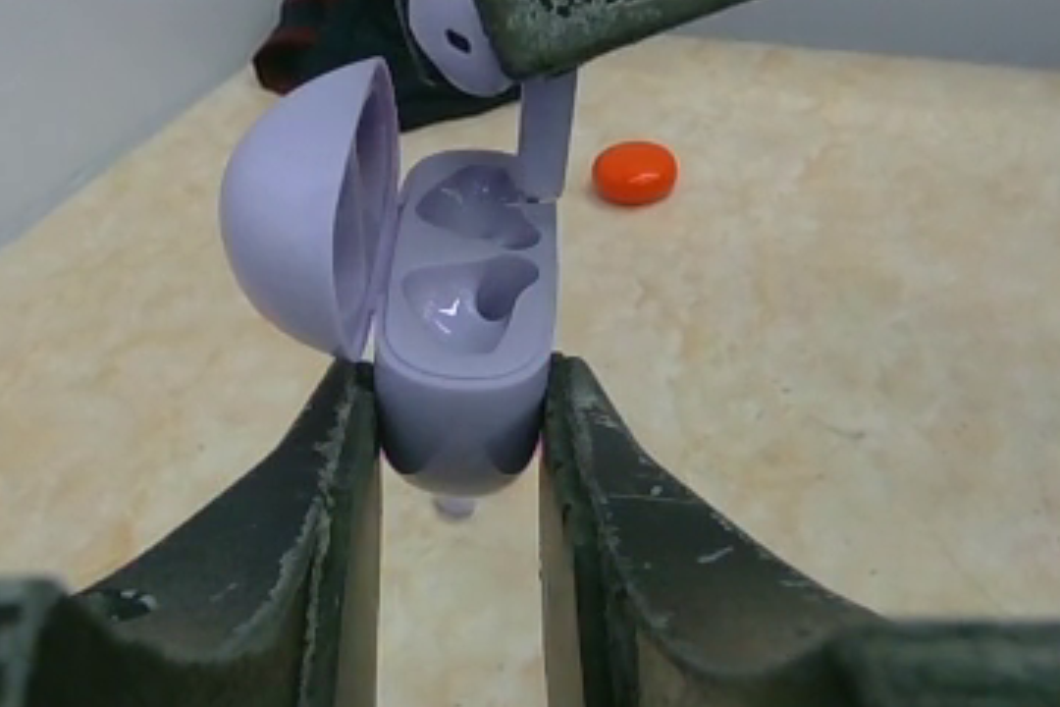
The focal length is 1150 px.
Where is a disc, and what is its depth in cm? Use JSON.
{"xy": [634, 169], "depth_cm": 65.9}
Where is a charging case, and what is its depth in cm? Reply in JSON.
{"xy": [460, 328], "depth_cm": 13.3}
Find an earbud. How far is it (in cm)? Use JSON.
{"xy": [451, 19], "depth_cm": 12.2}
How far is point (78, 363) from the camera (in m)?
0.617
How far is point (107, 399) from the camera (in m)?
0.589
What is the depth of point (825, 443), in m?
0.493
